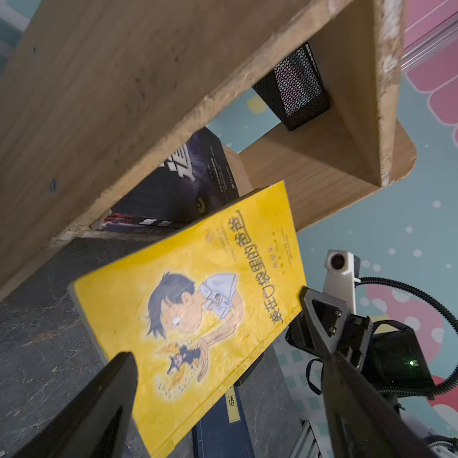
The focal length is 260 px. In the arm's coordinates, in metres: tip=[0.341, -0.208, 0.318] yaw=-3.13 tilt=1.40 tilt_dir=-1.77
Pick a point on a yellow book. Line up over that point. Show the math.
Yellow book: pixel (194, 302)
Where the gripper would land: left of the image
Offset right in the image ≈ 0.043 m
Offset up in the image ≈ 0.072 m
Image right, in the arm's axes = (cos(yaw), sin(yaw)) = (cos(-3.13), sin(-3.13)) = (-1.000, -0.012)
Image up, in the arm's axes = (-sin(yaw), cos(yaw)) = (0.012, -1.000)
Move = offset right × image right + offset up × image up = 0.043 × (-1.000, -0.012) + 0.072 × (0.012, -1.000) = (-0.042, -0.073) m
New position = tip + move = (0.341, -0.208) + (-0.042, -0.073) = (0.299, -0.281) m
Length of the move = √((-0.042)² + (-0.073)²) = 0.084 m
Already lined up (within 0.02 m)? 0.084 ≥ 0.02, so no
